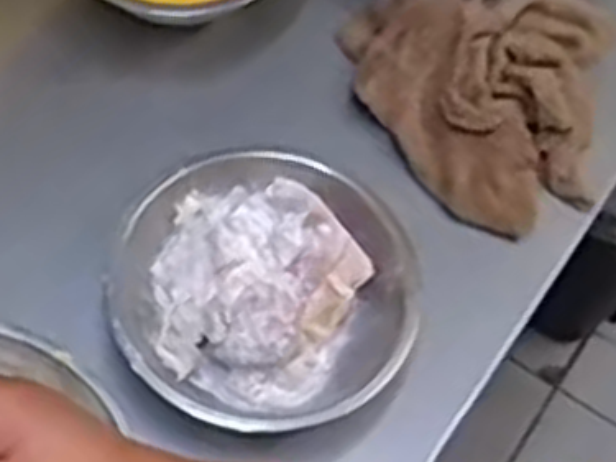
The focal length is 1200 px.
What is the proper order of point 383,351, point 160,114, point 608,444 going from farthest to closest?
1. point 608,444
2. point 160,114
3. point 383,351

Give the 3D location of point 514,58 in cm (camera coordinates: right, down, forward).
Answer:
(13.3, -11.1, 79.7)

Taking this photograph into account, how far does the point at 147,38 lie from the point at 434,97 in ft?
0.649

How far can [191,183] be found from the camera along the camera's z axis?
2.360ft

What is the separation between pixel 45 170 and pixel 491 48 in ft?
0.984

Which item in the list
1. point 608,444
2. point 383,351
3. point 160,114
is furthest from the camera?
point 608,444

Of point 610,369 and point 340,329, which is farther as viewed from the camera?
point 610,369

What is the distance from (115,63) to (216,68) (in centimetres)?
6.8

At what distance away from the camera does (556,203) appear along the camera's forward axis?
2.600 ft

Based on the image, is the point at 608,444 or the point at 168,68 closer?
the point at 168,68

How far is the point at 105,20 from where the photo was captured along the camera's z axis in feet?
2.654

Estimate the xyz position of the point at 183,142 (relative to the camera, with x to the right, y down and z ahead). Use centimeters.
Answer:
(-8.3, -5.8, 79.2)

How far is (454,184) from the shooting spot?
0.776 meters

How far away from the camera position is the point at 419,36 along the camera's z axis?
797mm

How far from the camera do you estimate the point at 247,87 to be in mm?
811

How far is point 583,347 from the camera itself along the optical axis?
171.7 cm

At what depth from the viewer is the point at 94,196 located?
0.771 meters

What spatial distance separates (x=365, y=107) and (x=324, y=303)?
167 millimetres

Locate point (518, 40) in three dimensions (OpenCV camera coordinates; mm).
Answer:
(137, -124, 805)

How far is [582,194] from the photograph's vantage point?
0.798 m

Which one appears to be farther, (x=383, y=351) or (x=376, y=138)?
(x=376, y=138)

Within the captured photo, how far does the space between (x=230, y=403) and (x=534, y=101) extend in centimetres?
28.4

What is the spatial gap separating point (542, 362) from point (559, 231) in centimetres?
94.4
